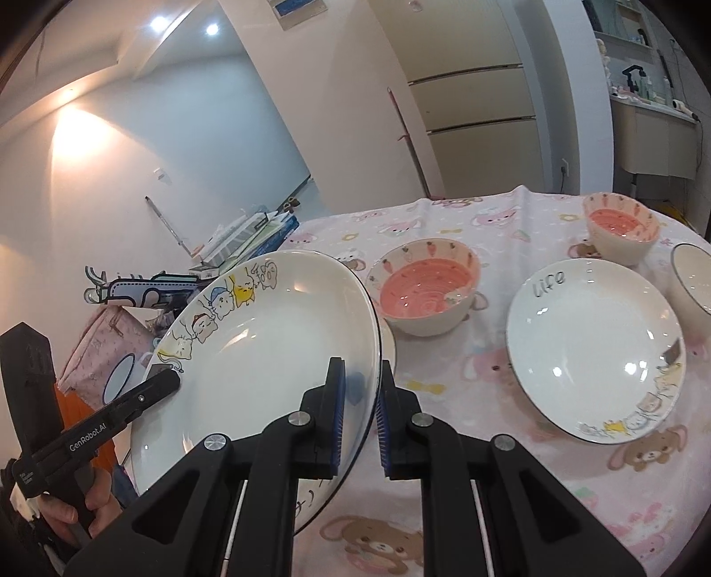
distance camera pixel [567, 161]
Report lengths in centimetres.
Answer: 101.7 cm.
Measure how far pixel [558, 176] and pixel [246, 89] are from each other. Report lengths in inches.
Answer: 141.3 in.
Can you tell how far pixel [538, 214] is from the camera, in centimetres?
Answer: 34.8 cm.
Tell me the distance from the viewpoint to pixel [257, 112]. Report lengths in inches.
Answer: 110.4 in.
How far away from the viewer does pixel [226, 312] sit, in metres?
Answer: 0.206 m.
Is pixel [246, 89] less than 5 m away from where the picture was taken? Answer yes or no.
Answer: Yes.
